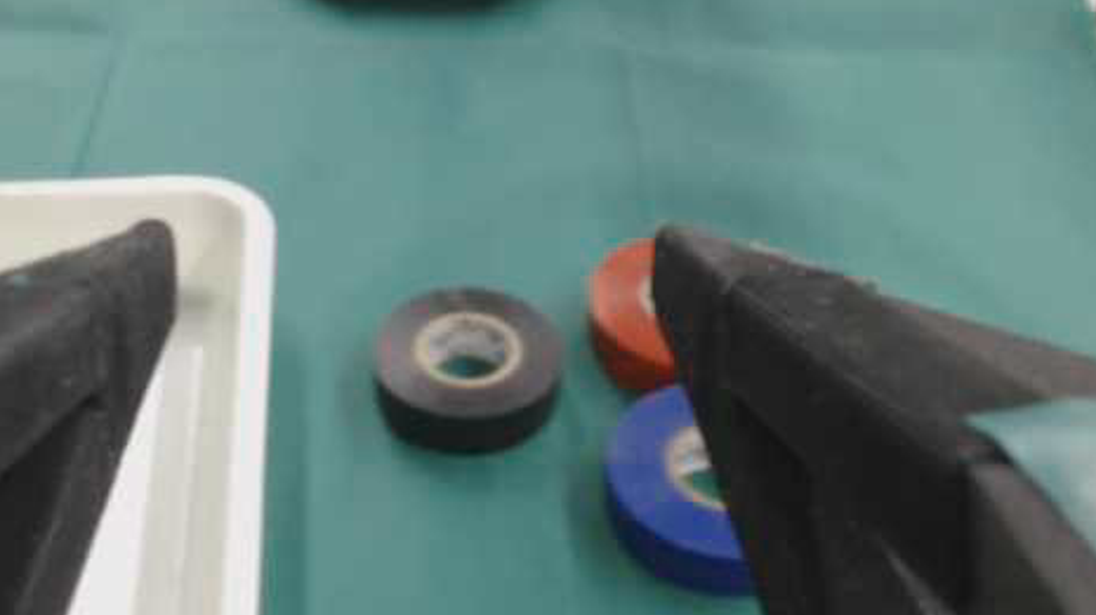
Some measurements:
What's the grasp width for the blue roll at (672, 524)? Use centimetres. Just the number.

3.0

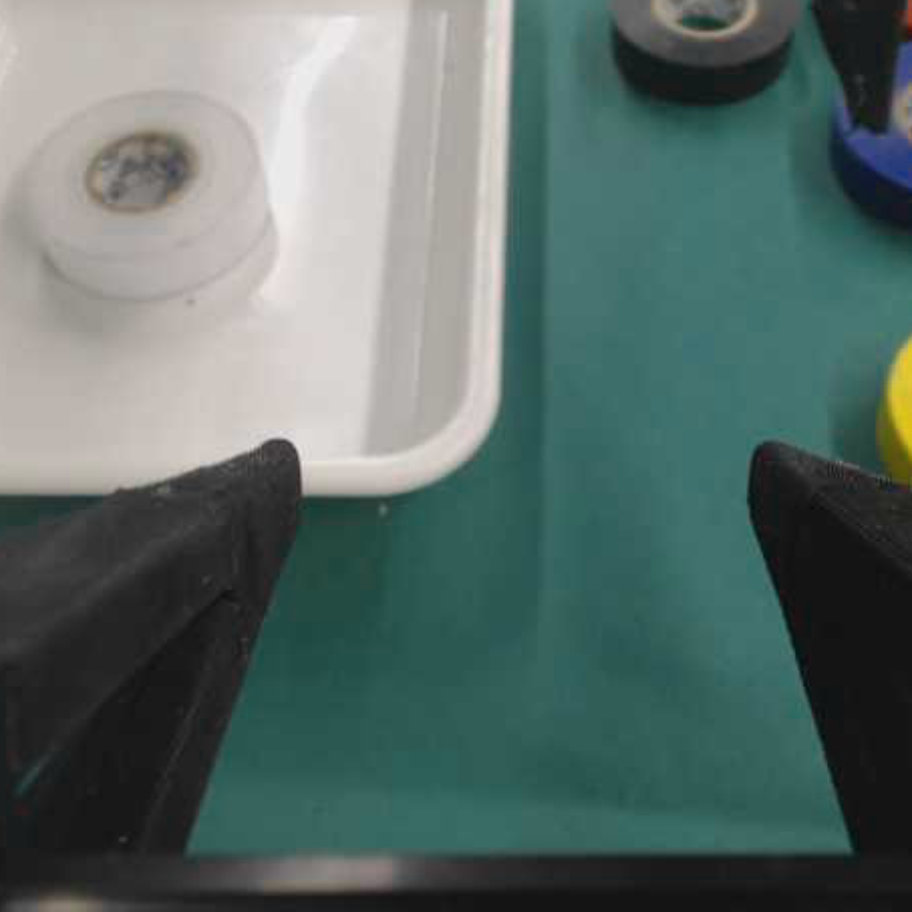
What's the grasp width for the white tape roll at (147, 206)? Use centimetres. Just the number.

7.4

